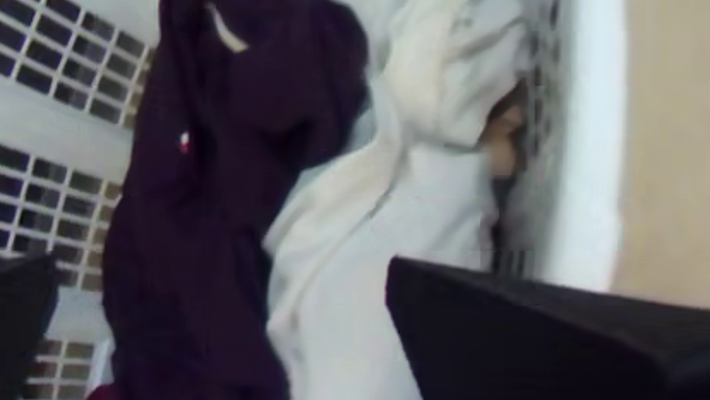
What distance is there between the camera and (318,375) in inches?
12.73

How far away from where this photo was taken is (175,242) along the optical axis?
365 millimetres

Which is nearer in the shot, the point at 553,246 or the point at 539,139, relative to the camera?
the point at 553,246

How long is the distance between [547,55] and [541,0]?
0.126ft

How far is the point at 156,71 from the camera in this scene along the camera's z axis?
0.38 metres

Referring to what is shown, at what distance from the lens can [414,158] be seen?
33.5 centimetres

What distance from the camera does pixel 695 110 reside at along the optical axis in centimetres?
19.5

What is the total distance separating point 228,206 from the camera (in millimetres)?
344

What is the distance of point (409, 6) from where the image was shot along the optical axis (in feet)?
1.14

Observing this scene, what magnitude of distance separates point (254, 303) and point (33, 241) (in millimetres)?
214

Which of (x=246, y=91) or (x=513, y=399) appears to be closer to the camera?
(x=513, y=399)

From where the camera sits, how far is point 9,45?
0.37 meters

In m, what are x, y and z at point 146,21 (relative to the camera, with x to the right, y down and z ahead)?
(-0.179, -0.155, 0.475)

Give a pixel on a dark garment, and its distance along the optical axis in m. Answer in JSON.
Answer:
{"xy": [210, 194], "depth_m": 0.359}

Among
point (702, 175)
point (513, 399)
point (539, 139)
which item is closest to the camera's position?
point (513, 399)

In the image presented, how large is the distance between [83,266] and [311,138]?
27.2cm

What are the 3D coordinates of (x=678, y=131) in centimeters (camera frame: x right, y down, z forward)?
(12.1, -2.0, 19.5)

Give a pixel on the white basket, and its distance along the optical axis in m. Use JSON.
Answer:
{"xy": [607, 42], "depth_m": 0.196}

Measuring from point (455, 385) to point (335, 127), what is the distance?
0.780 ft
